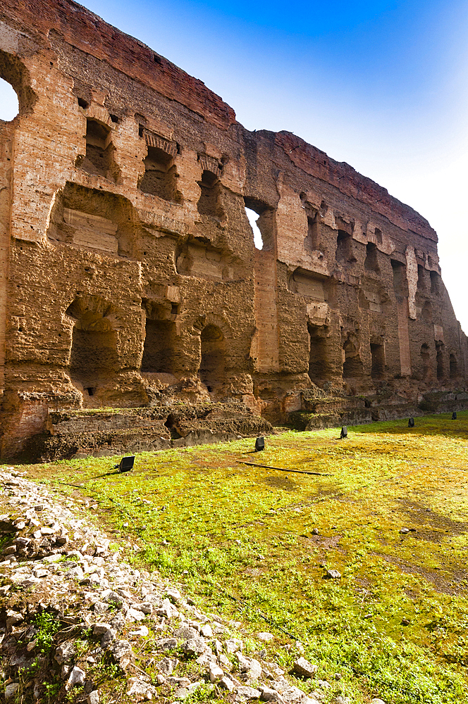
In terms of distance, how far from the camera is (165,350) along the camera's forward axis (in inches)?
369

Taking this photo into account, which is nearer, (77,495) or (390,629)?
(390,629)

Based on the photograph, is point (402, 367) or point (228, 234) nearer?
point (228, 234)

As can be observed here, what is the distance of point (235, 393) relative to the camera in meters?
10.2

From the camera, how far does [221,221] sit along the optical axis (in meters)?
10.7

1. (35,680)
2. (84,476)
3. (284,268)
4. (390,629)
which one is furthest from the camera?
(284,268)

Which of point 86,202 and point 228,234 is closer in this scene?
point 86,202

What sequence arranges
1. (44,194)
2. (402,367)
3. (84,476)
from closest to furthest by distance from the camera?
(84,476) < (44,194) < (402,367)

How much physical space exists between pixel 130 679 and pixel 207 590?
0.82 metres

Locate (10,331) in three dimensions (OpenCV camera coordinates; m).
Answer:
(-4.15, -0.39, 6.65)

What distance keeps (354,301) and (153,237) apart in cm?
944

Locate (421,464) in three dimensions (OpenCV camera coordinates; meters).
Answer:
(2.96, 1.79, 5.67)

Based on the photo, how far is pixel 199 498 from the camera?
13.1ft

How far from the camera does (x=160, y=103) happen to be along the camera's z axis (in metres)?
9.70

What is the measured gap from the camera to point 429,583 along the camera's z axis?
227 centimetres

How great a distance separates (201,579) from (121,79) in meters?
11.0

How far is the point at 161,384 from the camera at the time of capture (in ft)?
28.5

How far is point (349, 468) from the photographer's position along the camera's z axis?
215 inches

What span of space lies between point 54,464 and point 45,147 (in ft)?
21.0

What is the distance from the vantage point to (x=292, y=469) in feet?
17.5

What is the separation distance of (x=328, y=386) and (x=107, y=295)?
8.67 meters

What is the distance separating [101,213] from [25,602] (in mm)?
8324

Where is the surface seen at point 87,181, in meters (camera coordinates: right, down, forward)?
(-3.28, -3.84, 8.05)
